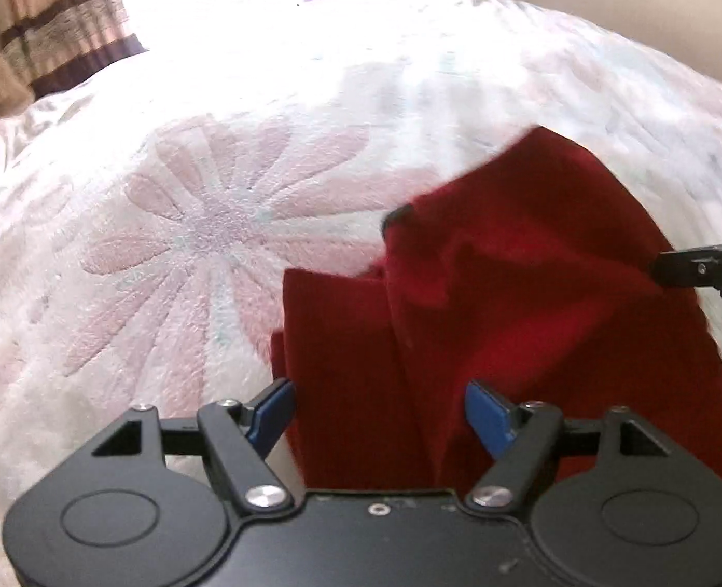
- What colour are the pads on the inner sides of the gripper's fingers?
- The pads are blue.
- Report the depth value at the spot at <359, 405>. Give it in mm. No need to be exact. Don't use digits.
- one hundred fifty-five millimetres
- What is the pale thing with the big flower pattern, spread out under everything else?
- A bedspread or blanket
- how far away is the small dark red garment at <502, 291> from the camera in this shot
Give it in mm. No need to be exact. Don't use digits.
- one hundred seventy-five millimetres
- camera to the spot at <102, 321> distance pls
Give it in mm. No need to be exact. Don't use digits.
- two hundred thirty-nine millimetres
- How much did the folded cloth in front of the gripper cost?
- I can't tell from the photo how much the cloth cost.
